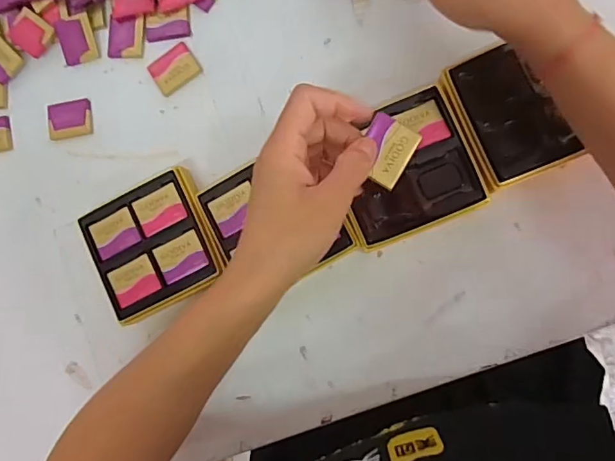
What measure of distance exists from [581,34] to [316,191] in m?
0.165

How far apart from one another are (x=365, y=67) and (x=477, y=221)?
0.151 meters

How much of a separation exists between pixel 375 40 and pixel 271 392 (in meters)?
0.296

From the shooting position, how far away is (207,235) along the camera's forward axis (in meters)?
0.387

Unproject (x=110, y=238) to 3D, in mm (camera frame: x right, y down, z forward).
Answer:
(-160, 7, 405)

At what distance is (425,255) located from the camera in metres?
0.385

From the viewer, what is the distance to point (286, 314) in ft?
1.320

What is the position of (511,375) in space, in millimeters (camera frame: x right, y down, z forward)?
(204, 145, 498)

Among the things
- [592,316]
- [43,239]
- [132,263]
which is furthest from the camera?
[43,239]

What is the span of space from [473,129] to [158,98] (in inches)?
10.31

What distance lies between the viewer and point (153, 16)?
0.434m

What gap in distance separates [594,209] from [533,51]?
5.76 inches

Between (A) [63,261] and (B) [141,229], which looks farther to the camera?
(A) [63,261]

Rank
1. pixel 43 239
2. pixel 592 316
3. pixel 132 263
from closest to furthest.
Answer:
pixel 592 316
pixel 132 263
pixel 43 239

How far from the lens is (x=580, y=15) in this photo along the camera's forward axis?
10.70 inches

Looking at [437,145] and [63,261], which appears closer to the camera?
[437,145]

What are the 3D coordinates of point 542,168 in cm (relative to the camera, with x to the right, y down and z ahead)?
(16.4, -4.3, 34.8)

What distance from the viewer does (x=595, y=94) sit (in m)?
0.280

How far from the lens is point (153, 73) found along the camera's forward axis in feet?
1.420

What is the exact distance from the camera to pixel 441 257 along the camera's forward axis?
0.382m

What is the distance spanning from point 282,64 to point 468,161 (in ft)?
0.567

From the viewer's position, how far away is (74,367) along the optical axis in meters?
0.435

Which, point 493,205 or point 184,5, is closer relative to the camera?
point 493,205
